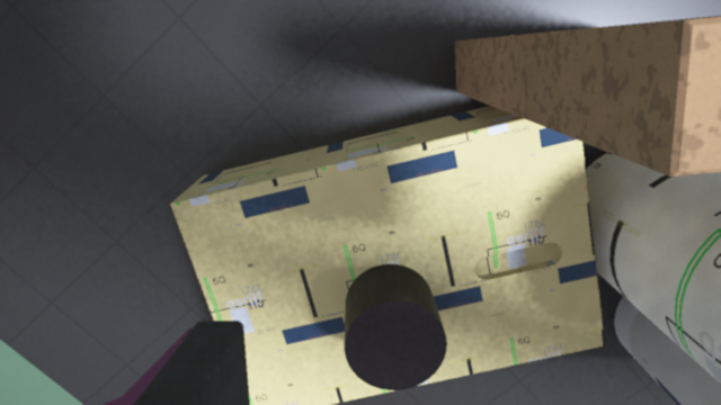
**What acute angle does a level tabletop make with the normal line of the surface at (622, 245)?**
0 degrees

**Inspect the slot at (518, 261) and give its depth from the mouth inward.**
0.004 m

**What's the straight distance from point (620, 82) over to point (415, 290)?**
0.113 m

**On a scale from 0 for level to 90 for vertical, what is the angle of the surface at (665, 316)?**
90 degrees

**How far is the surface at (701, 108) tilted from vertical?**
90 degrees

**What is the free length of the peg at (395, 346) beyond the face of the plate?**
0.031 m

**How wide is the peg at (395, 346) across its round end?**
0.037 m

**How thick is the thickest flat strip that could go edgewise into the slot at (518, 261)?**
0.010 m

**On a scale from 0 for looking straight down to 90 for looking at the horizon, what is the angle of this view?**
17 degrees

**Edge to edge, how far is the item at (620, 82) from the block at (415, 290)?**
0.005 m

